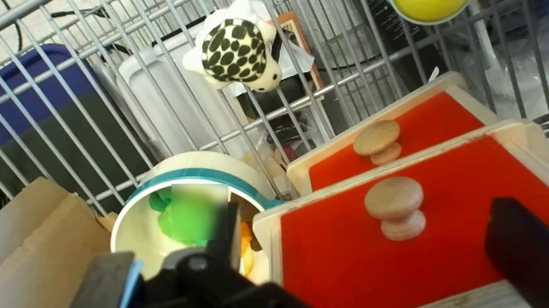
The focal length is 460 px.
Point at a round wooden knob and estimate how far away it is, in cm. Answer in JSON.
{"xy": [395, 198], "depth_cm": 18.8}
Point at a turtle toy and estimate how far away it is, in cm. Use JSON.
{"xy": [237, 49], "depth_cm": 29.9}
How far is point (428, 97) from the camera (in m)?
0.33
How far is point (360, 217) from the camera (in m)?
0.21
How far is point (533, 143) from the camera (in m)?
0.23
